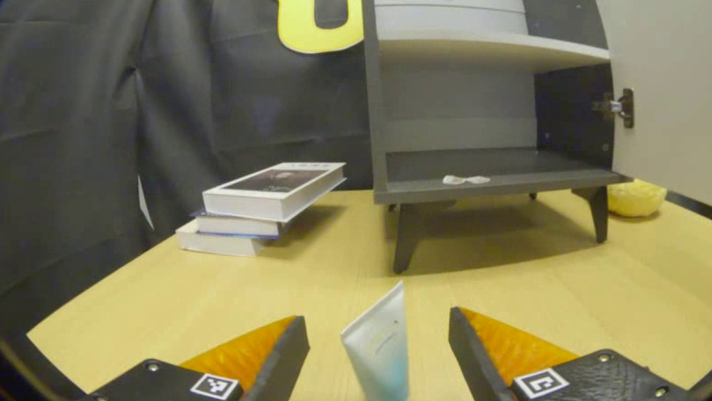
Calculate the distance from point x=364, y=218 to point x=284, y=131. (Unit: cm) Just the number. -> 39.4
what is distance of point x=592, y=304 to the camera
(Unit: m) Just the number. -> 0.242
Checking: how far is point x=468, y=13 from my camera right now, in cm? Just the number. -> 48.4
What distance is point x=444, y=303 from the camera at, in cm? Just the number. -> 31.8
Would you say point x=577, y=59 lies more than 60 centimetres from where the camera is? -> No.
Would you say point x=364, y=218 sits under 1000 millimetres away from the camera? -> Yes.
